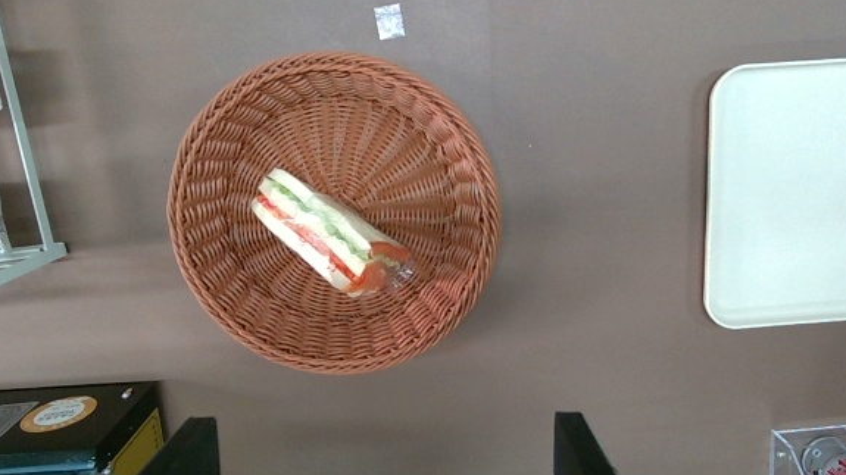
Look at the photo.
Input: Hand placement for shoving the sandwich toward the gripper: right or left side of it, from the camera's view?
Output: left
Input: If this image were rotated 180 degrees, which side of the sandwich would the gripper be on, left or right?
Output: left
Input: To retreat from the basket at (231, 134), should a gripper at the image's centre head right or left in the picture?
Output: right
